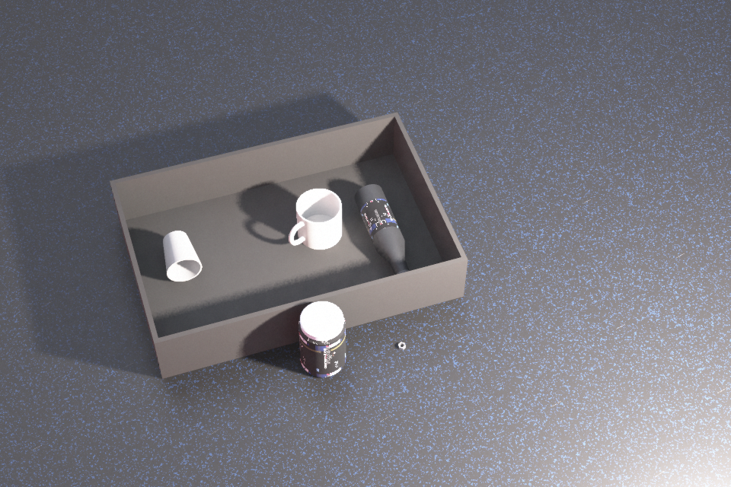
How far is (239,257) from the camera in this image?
2.50 metres

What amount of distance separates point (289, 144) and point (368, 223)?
229 mm

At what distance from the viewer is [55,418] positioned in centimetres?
227.5

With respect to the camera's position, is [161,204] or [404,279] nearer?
[404,279]

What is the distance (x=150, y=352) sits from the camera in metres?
2.36

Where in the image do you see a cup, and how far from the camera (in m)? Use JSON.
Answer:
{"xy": [180, 257], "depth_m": 2.410}

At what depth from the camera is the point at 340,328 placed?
7.338 feet

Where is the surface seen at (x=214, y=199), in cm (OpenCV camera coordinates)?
(-31.2, -9.0, 258.7)

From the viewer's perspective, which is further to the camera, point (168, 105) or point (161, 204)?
point (168, 105)

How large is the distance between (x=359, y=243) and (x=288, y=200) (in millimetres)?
185

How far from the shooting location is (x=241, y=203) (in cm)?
258.1

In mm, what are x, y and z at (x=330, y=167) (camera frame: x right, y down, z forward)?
(-73, -159, 2635)

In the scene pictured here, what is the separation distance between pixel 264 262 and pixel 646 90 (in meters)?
0.96

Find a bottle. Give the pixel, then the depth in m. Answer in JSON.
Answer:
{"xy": [381, 226], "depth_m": 2.472}

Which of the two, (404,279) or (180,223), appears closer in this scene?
(404,279)

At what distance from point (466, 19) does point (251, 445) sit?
1204 mm

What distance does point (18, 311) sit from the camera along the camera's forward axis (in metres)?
2.42

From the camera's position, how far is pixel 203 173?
99.25 inches

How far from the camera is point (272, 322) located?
2.30m
